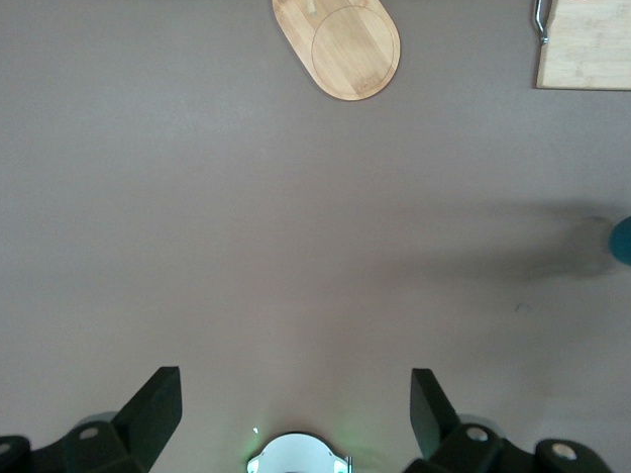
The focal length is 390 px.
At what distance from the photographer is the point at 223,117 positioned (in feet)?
1.987

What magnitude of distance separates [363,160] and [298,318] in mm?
288

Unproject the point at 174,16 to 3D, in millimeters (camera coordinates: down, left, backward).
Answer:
(-322, 207, -577)

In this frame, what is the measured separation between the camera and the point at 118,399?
2.356 feet

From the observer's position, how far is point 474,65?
0.579 meters

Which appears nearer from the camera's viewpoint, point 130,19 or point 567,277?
point 130,19

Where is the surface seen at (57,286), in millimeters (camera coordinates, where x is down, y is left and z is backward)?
(86, 445, -673)

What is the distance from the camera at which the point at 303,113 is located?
601mm

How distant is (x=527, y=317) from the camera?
0.663 meters

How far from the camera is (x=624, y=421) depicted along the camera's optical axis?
701mm

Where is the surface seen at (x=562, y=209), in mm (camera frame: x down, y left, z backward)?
(-43, -399, -622)

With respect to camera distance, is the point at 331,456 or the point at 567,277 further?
the point at 331,456

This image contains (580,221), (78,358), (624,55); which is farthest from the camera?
(78,358)

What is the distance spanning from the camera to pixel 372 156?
2.008ft

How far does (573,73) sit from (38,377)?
40.27 inches

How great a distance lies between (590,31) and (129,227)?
75.5 cm

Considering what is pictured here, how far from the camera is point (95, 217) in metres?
0.645

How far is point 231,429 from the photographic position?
725mm

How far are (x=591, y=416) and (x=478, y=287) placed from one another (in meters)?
0.340

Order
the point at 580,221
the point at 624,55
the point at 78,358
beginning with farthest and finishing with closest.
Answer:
1. the point at 78,358
2. the point at 580,221
3. the point at 624,55

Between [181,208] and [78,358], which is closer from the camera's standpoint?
[181,208]

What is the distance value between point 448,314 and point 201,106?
0.527 metres

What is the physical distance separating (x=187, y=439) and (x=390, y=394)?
0.392 m
